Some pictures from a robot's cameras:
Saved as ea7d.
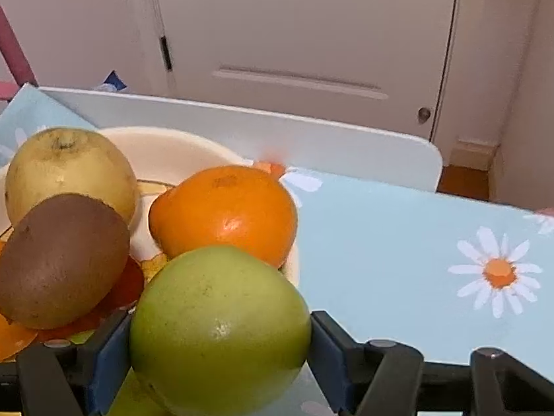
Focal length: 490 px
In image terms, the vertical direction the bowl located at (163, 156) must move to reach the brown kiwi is down.
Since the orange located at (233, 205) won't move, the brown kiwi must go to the right in the image to meet it.
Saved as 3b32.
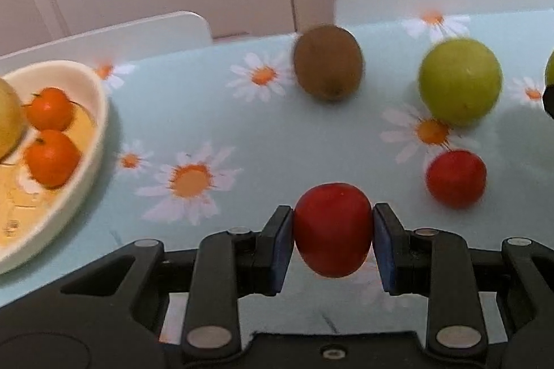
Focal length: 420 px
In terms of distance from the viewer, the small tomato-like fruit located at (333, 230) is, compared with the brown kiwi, closer.
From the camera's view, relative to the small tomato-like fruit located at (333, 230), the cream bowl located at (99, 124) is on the left.
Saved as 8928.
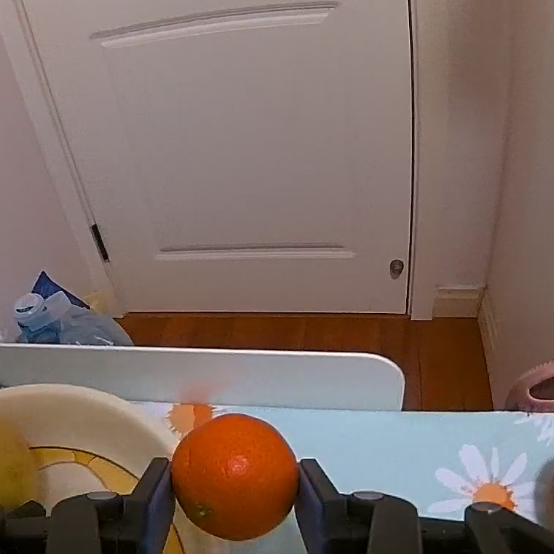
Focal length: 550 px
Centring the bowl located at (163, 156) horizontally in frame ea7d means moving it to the right.
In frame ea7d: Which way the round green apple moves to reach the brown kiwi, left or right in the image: left.
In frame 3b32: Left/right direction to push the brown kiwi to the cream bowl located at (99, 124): left.
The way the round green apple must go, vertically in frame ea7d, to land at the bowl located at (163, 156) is up.
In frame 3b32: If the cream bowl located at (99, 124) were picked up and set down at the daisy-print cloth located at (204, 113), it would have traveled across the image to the right.
